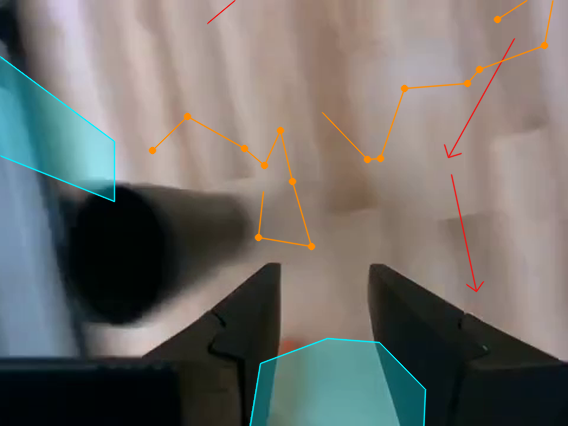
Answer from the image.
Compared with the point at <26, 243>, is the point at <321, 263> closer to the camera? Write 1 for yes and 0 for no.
1
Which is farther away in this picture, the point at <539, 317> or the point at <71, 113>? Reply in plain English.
The point at <71, 113> is farther.
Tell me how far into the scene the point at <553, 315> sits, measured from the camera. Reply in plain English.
261 millimeters.
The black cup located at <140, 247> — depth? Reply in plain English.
It's about 258 millimeters away.
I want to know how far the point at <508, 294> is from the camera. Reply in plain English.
Looks like 268 millimeters.
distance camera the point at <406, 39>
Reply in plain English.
Close to 275 millimeters.
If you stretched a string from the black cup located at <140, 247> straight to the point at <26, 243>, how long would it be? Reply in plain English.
~209 millimeters
